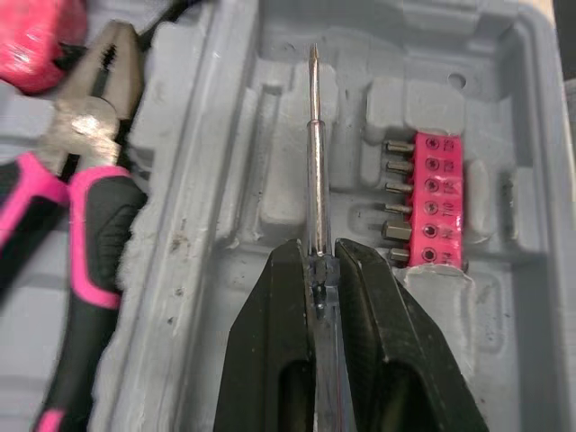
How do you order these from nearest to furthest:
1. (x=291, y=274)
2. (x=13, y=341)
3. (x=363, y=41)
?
1. (x=291, y=274)
2. (x=13, y=341)
3. (x=363, y=41)

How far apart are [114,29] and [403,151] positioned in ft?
0.37

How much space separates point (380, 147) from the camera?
0.12 meters

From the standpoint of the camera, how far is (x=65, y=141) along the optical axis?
4.44 inches

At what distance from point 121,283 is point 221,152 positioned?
49 millimetres

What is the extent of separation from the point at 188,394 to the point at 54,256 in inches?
2.47

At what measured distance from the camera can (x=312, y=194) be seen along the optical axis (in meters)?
0.11

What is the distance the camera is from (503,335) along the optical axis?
0.12m

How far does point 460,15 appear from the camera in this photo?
13.5 cm

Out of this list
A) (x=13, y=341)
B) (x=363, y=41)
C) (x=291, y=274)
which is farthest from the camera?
(x=363, y=41)

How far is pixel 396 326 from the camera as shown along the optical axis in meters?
0.06

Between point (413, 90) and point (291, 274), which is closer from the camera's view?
point (291, 274)

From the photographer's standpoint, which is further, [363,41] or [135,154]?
[363,41]

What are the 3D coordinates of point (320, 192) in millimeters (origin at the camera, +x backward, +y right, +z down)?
(-106, 9, -8)

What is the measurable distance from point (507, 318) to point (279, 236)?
0.08m

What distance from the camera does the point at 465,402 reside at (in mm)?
54

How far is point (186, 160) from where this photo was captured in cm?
11.0

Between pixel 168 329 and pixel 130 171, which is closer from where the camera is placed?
pixel 168 329

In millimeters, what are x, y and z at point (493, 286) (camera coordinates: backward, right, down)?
(-121, 69, 24)

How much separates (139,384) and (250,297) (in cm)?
4.3

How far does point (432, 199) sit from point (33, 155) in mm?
126

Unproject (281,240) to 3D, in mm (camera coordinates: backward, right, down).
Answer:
(-114, -3, 7)

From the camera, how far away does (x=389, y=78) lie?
0.13 m
